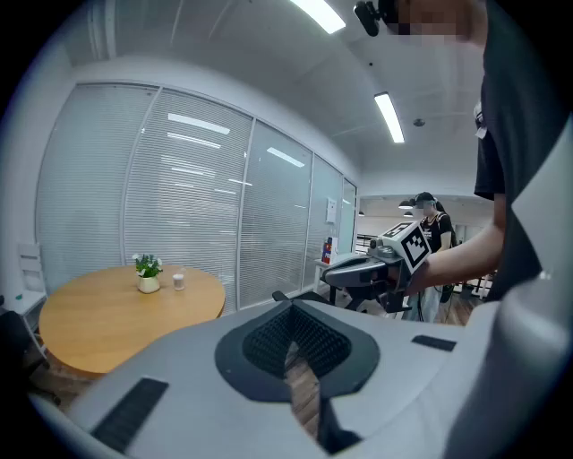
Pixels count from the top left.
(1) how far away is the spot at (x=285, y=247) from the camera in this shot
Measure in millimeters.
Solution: 1789
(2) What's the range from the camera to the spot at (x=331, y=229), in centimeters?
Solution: 255.7
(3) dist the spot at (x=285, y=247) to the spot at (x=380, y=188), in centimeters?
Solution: 308.1
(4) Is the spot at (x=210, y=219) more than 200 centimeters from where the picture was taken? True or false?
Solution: False
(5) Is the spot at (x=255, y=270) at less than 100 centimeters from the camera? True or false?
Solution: False
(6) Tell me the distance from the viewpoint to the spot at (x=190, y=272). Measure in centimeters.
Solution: 81.5
